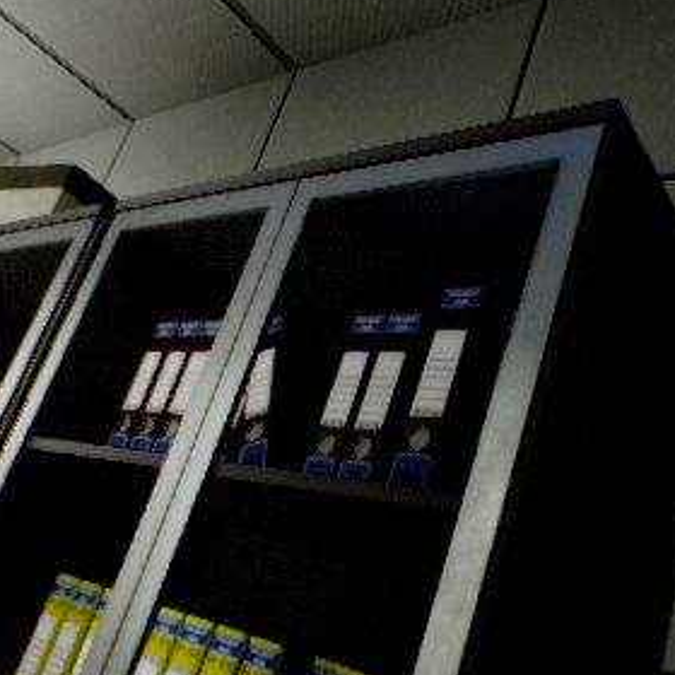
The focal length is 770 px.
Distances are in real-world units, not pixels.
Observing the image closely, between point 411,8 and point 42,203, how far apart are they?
120cm

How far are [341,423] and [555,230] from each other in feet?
1.60

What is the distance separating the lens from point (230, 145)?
2934mm

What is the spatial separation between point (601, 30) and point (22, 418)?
1608 millimetres

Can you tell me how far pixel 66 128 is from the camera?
12.7ft

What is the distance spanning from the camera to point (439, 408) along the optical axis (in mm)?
1018

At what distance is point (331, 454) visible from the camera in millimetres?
1208

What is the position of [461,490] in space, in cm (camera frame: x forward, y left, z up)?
(102, -17, -21)

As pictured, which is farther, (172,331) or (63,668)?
(172,331)

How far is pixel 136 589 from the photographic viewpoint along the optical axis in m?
1.09

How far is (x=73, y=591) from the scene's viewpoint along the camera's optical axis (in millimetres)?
1503

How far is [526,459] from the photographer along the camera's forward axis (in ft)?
2.59

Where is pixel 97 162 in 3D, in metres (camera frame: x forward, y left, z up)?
(3.63, 0.99, 0.71)

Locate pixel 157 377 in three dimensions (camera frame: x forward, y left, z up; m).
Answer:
(1.65, 0.35, -0.09)

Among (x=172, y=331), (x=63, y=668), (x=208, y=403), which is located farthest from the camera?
(x=172, y=331)

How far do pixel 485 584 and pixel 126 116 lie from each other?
3245 mm

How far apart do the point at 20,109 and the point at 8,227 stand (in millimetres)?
2065

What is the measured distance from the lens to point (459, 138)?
1.09 meters

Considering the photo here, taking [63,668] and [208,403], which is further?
[63,668]

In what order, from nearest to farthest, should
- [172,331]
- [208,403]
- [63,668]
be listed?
[208,403]
[63,668]
[172,331]

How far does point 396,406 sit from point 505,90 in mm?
1241

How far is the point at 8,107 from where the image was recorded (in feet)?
12.8
